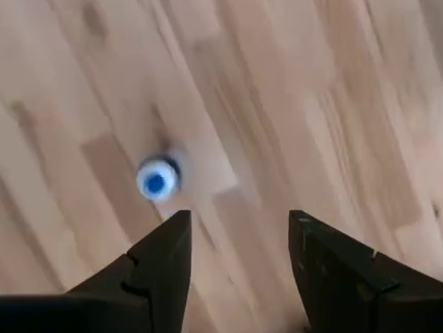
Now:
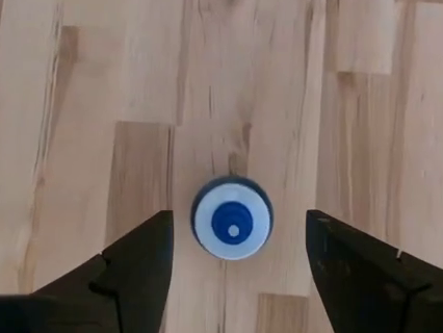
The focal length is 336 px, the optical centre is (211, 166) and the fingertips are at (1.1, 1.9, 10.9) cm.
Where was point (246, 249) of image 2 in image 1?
[166, 191]
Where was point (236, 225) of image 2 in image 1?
[157, 184]
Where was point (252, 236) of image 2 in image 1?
[166, 184]
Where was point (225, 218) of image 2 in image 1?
[151, 182]
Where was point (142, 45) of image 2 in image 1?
[65, 92]
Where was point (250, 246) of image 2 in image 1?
[164, 191]
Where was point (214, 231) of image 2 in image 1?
[150, 190]
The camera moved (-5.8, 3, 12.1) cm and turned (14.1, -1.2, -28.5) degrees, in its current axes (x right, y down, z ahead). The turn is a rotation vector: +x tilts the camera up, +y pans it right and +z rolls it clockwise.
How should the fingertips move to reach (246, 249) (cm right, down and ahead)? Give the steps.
In image 1: (166, 191)
Lens distortion: small
With the camera's turn undone = (166, 191) rotated by (-14.1, 1.2, 28.5) degrees = (144, 249)
Disparity in x = 144 - 246 = -102 px
Pixels from centre = 144 - 211 = -67 px
Depth = (focal length * move right - pixels from centre * move ahead) / disparity = (336 * (-5.8) - (-67) * 12.1) / (-102) = (-1948.8 - (-810.7)) / (-102) = -1138.1 / (-102) = 11.2 cm
Right of the camera = (x - centre x) * depth / focal length = (246 - 211) * 11.2 / 336 = 1.2 cm
Down from the camera = (y - centre y) * depth / focal length = (249 - 166) * 11.2 / 336 = 2.8 cm
From the fingertips = (right, down, depth) - fingertips = (1.2, 2.8, 11.2) - (1.1, 1.9, 10.9) = (0.1, 0.9, 0.3) cm
If I closed now, would that point be between the fingertips? yes
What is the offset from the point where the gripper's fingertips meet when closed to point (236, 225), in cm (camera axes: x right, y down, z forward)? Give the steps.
In image 1: (157, 184)
Lens distortion: small
With the camera's turn undone = (157, 184) rotated by (-14.1, 1.2, 28.5) degrees = (140, 238)
Disparity in x = 140 - 236 = -96 px
Pixels from centre = 140 - 211 = -71 px
Depth = (focal length * move right - pixels from centre * move ahead) / disparity = (336 * (-5.8) - (-71) * 12.1) / (-96) = (-1948.8 - (-859.1)) / (-96) = -1089.7 / (-96) = 11.4 cm
Right of the camera = (x - centre x) * depth / focal length = (236 - 211) * 11.4 / 336 = 0.8 cm
Down from the camera = (y - centre y) * depth / focal length = (225 - 166) * 11.4 / 336 = 2.0 cm
From the fingertips = (right, down, depth) - fingertips = (0.8, 2.0, 11.4) - (1.1, 1.9, 10.9) = (-0.3, 0.1, 0.5) cm
If I closed now, would that point be between the fingertips? yes
